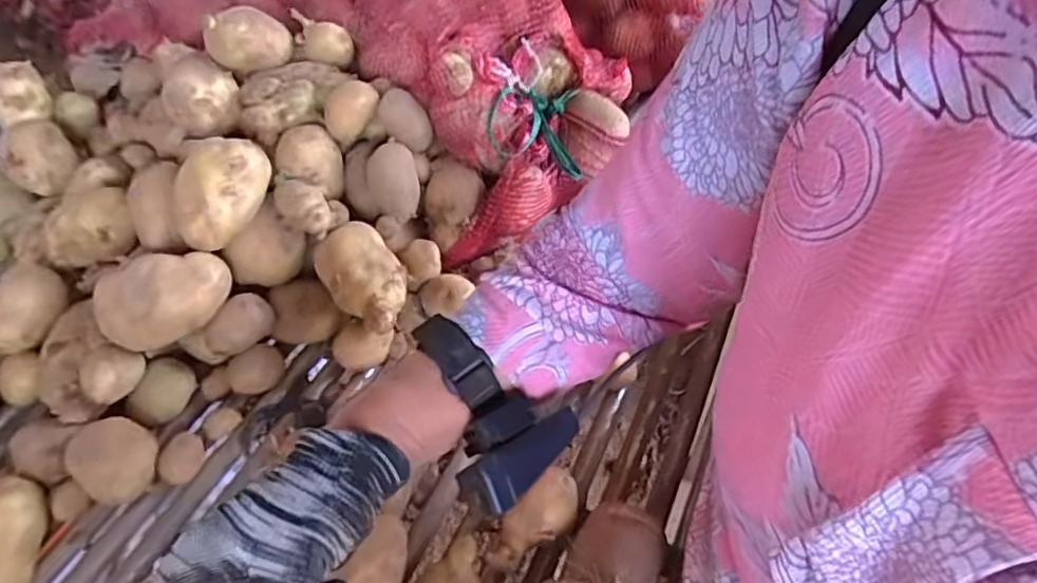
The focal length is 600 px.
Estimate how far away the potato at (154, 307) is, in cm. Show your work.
Endpoints: (98, 326), (229, 267)
Physical span ≈ 11.4 cm
Span in pixels = √((229 - 98)² + (326 - 267)²) = 144 px
Depth = focal length × physical span / span in pixels = 600 × 11.4 / 144 = 47.5 cm
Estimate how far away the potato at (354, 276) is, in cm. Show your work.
Endpoints: (327, 234), (394, 326)
Physical span ≈ 10.1 cm
Span in pixels = √((394 - 327)² + (326 - 234)²) = 114 px
Depth = focal length × physical span / span in pixels = 600 × 10.1 / 114 = 53.2 cm
